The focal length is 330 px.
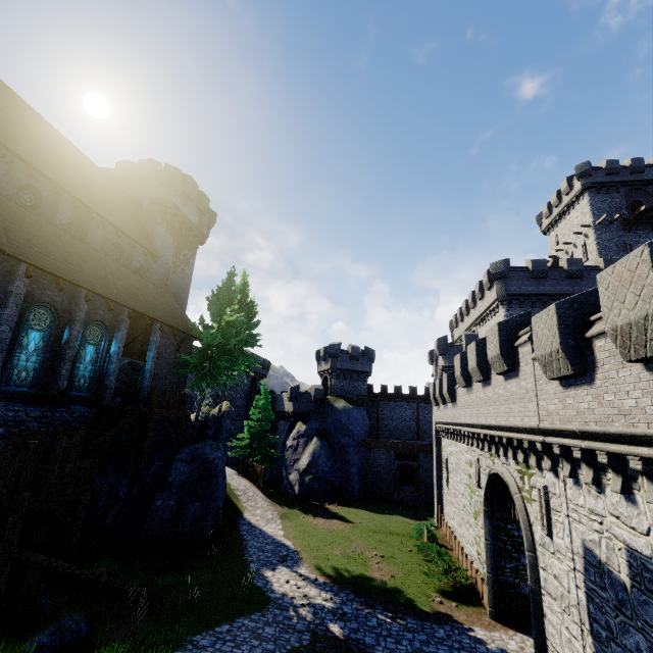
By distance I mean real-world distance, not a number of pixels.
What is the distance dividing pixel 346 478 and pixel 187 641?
81.3 ft

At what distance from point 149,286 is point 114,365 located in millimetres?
7298

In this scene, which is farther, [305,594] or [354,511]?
[354,511]

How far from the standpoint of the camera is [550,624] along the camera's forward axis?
10016 millimetres

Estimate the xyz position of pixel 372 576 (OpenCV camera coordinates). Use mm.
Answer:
(2544, 13725, 17891)

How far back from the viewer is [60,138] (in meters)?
21.7

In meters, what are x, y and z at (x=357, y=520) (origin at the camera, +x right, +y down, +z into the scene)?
(2.55, 15.93, 26.77)

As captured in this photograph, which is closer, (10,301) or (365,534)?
(10,301)

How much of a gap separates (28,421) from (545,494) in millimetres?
20121

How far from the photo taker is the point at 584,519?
8.54 meters

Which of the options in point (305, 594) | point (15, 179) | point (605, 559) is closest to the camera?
point (605, 559)

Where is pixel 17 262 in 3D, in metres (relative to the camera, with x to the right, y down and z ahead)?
(-13.18, -2.72, 13.95)

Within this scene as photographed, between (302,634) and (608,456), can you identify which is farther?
(302,634)

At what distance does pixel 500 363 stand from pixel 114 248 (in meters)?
25.1

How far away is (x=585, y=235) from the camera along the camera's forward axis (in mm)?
38562

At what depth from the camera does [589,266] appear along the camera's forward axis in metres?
30.2

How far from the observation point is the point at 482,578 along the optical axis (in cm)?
1606

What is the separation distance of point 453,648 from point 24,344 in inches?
858

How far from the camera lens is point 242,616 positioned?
13422 mm

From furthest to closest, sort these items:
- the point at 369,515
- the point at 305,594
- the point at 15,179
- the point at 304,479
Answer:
1. the point at 304,479
2. the point at 369,515
3. the point at 15,179
4. the point at 305,594

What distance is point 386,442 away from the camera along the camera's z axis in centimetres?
3650

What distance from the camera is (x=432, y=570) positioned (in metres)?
17.4

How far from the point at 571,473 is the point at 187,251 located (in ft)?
105
